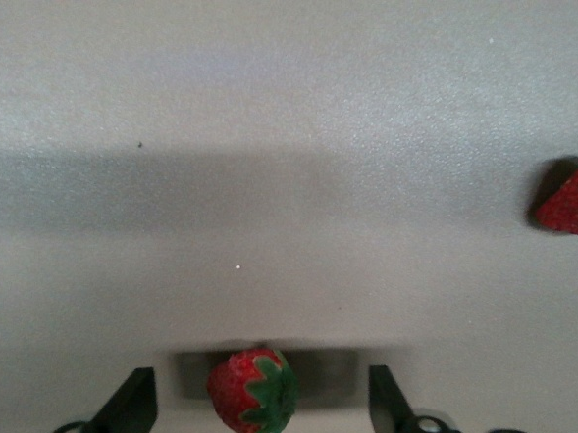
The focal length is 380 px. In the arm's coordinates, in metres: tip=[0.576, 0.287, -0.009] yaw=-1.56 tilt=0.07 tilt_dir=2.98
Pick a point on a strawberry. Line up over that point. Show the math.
Strawberry: pixel (251, 394)
Spot straight below the gripper: (263, 374)
Offset right in the image ~ -0.002 m
Offset up in the image ~ 0.008 m, ignoring height (the point only appears below the landing spot because of the viewpoint)
Image right, in the arm's axes = (cos(yaw), sin(yaw)) = (cos(-1.56), sin(-1.56)) = (0.011, -1.000)
Image up, in the arm's axes = (-sin(yaw), cos(yaw)) = (1.000, 0.011)
Move = offset right * image right + offset up * image up = -0.002 * (0.011, -1.000) + 0.008 * (1.000, 0.011) = (0.008, 0.002) m
Goal = tip + move = (0.576, 0.287) + (0.008, 0.002) = (0.584, 0.289) m
Distance to move = sqrt(0.008**2 + 0.002**2) = 0.008 m
Lined up to begin with (within 0.02 m)? 0.008 < 0.02, so yes
